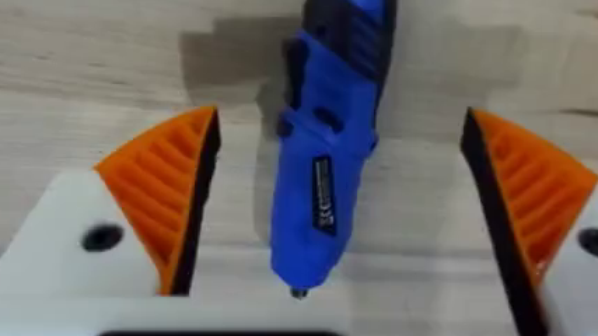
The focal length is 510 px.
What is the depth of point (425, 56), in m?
0.30
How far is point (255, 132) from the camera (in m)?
0.30
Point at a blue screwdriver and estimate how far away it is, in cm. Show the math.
Location: (339, 49)
Endpoints: (286, 106), (375, 121)
Size in the image = sqrt((375 - 286)**2 + (121 - 106)**2) = 90 px
Actual size ~ 4.3 cm
Depth = focal length * actual size / size in the image = 510 * 4.3 / 90 = 24.4 cm
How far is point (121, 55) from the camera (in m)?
0.27
